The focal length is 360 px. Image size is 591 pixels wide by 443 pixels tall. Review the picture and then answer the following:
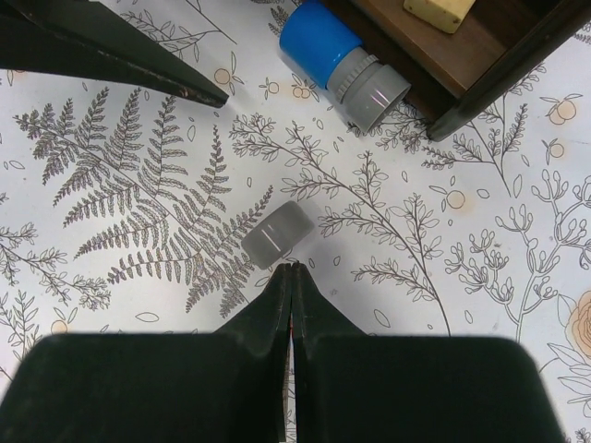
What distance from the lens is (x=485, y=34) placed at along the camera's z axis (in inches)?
5.33

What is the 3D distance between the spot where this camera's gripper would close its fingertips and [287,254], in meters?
0.037

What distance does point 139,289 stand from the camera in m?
0.190

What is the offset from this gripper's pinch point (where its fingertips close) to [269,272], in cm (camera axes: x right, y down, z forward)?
(-1.2, 0.5, 3.7)

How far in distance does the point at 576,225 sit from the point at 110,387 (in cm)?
21.3

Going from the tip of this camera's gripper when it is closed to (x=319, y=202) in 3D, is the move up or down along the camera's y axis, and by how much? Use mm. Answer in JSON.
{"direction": "up", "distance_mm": 31}

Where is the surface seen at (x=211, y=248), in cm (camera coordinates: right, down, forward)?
(-4.3, 1.2, 18.8)

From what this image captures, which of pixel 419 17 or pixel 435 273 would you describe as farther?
pixel 435 273

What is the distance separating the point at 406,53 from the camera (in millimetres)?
171

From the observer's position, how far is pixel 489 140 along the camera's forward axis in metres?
0.180

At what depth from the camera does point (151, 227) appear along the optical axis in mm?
190

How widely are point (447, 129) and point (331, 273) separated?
0.086 meters

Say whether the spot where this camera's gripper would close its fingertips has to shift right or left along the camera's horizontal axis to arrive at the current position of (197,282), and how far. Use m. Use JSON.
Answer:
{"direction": "left", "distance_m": 0.050}

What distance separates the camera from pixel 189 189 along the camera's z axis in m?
0.189

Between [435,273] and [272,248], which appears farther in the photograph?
[435,273]

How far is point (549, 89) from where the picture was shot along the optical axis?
17.8 centimetres

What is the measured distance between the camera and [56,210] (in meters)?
0.193

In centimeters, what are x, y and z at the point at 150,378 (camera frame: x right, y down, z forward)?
(-1.3, 1.3, 3.2)

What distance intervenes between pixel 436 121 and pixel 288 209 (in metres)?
0.080

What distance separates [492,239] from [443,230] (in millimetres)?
25

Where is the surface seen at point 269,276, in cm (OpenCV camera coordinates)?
(-1.4, 2.6, 18.6)

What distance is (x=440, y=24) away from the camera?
0.134m

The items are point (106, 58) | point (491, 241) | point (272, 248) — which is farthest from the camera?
point (491, 241)

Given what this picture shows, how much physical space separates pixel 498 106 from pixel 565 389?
14.4 cm

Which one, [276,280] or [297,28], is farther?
[297,28]

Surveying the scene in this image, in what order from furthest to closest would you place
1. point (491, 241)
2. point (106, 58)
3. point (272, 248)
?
1. point (491, 241)
2. point (272, 248)
3. point (106, 58)
